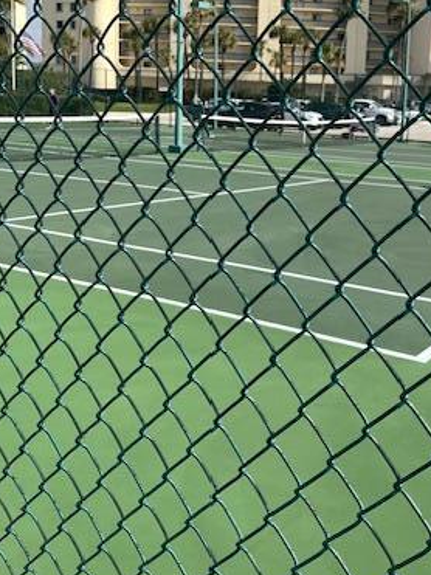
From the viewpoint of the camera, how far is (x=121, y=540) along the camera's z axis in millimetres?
3391

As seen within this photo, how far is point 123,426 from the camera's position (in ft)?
14.4

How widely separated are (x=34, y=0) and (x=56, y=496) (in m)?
2.51

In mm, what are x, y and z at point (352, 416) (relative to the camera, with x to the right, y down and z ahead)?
(799, 744, 4497)

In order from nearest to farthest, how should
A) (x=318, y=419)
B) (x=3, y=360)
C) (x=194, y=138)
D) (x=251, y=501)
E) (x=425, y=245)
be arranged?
(x=194, y=138)
(x=251, y=501)
(x=318, y=419)
(x=3, y=360)
(x=425, y=245)

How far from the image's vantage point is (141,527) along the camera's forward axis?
3449 millimetres

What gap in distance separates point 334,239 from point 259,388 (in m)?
4.92

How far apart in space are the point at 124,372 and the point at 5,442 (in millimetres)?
1151

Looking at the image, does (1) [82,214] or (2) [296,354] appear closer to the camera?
(2) [296,354]

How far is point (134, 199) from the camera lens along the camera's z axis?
12.0 m

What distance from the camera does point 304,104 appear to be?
2.48 metres

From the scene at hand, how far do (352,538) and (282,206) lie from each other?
28.8 feet

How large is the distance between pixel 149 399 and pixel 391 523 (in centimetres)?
181

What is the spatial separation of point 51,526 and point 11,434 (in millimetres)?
936

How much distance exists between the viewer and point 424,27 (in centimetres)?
5572

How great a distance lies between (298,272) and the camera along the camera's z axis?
776 centimetres

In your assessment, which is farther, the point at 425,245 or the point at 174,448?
the point at 425,245

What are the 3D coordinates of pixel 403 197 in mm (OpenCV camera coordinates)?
(3305, -1572, 13219)

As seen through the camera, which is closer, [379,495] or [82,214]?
[379,495]

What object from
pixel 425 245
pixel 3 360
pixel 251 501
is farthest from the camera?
pixel 425 245

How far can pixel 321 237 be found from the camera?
9.58 m

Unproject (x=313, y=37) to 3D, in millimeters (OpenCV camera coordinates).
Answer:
(191, -487, 1457)

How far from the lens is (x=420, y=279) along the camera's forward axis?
25.5 ft
